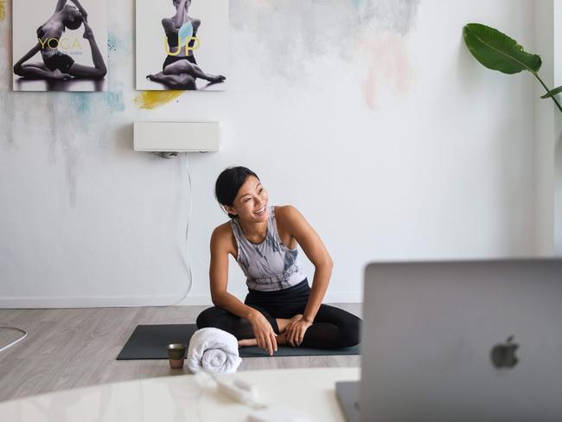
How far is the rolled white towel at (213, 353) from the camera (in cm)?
236.7
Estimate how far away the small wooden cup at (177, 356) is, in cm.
248.6
